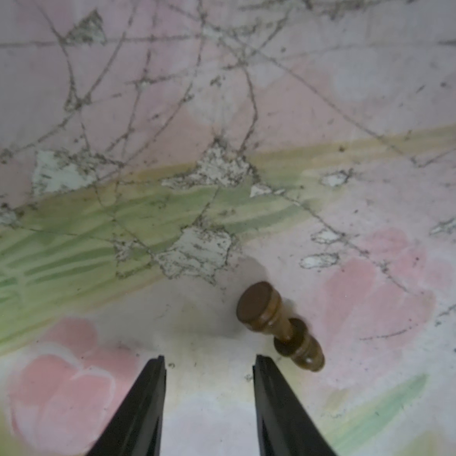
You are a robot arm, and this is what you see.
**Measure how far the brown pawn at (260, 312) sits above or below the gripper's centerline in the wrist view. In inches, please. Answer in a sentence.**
The TCP, moving up or down in the tool frame to center on the brown pawn at (260, 312), needs to go 0.8 in up.

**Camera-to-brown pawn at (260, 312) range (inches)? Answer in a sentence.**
The camera is separated from the brown pawn at (260, 312) by 3.7 in.

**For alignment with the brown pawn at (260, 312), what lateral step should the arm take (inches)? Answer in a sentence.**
Centering the tool tip on the brown pawn at (260, 312) calls for a sideways translation of 0.7 in right.

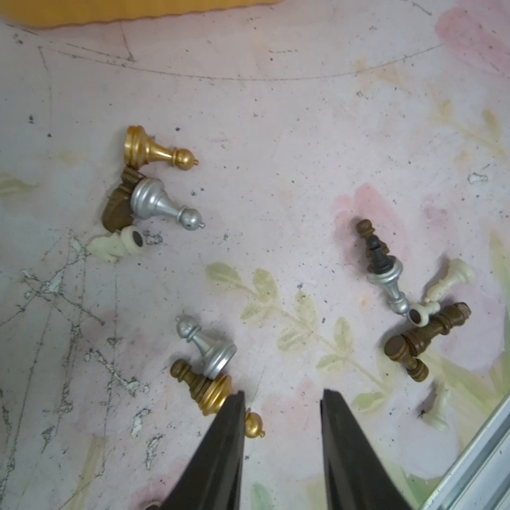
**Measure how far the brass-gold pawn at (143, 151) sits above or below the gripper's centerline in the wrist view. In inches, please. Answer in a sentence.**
The TCP, moving up or down in the tool frame to center on the brass-gold pawn at (143, 151), needs to go 2.3 in up.

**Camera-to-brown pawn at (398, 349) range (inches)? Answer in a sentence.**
The camera is separated from the brown pawn at (398, 349) by 7.8 in.

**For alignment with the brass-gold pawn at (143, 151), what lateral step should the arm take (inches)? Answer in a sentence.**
Centering the tool tip on the brass-gold pawn at (143, 151) calls for a sideways translation of 3.3 in left.

